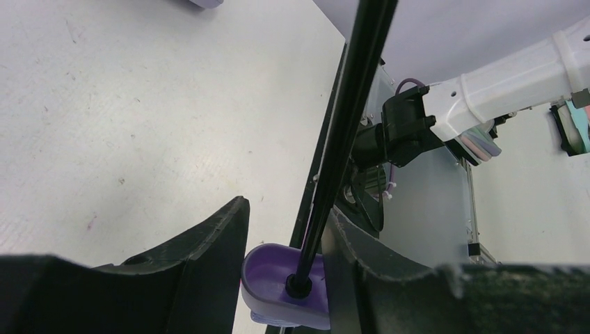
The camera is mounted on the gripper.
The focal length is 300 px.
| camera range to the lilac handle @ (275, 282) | 14.5 centimetres |
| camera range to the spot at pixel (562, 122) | 209.8 centimetres |
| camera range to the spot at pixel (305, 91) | 47.1 centimetres |
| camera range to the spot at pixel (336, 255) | 8.7 centimetres |
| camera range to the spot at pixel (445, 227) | 69.5 centimetres |
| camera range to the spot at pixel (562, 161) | 202.2 centimetres |
